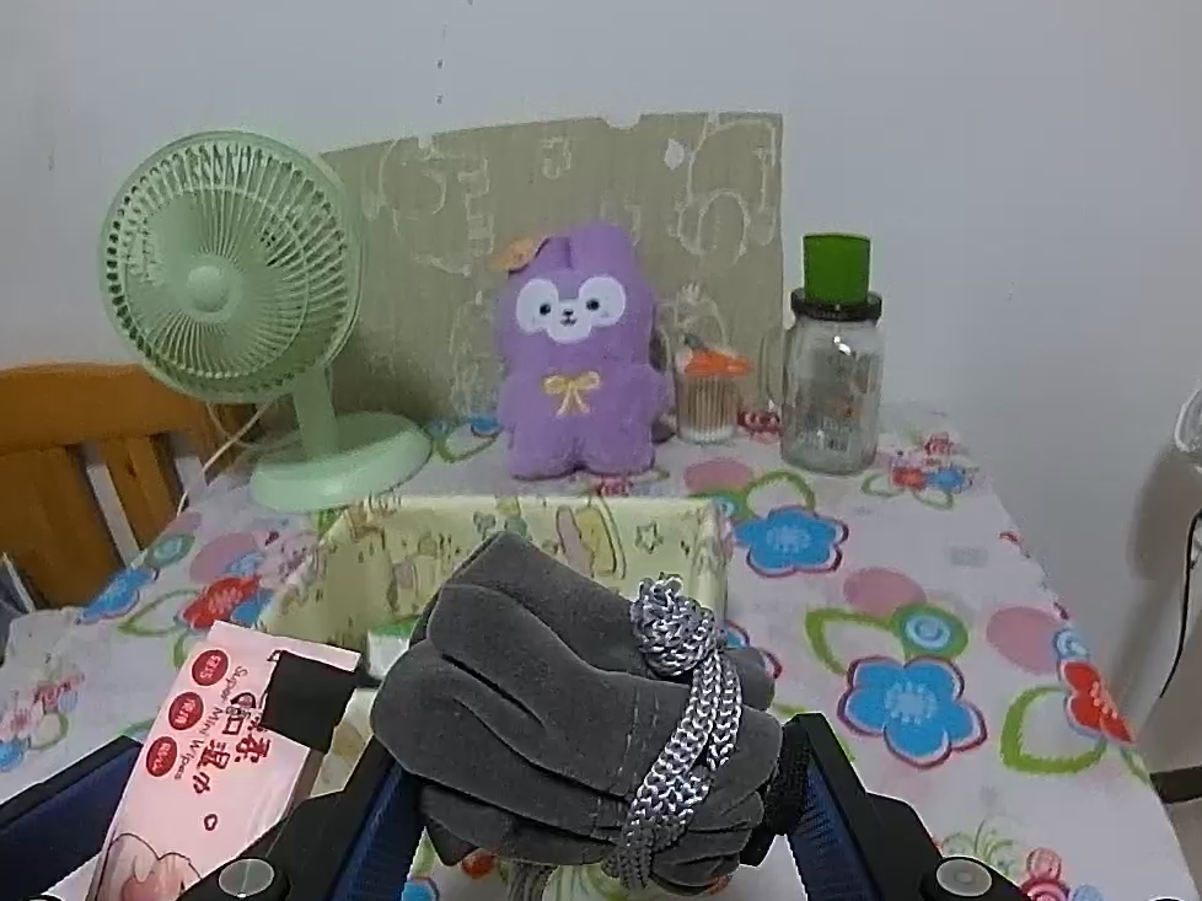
Work out which of the green desk fan and the purple plush toy is closer to the camera. -> That would be the green desk fan.
Give your best guess for how wide the purple plush toy is. -> The purple plush toy: about 12.3 cm.
